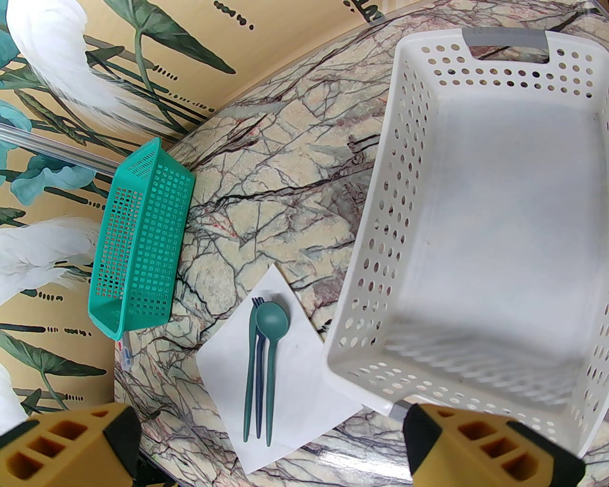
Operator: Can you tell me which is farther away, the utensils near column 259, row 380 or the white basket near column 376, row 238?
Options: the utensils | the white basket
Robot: the utensils
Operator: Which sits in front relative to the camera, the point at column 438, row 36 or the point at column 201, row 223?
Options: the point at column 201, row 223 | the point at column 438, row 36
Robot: the point at column 438, row 36
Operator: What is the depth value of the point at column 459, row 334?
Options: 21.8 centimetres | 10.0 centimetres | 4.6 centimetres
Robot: 21.8 centimetres
